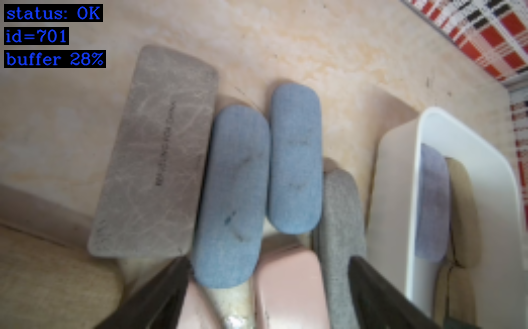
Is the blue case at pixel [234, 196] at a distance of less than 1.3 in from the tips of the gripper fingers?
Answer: Nope.
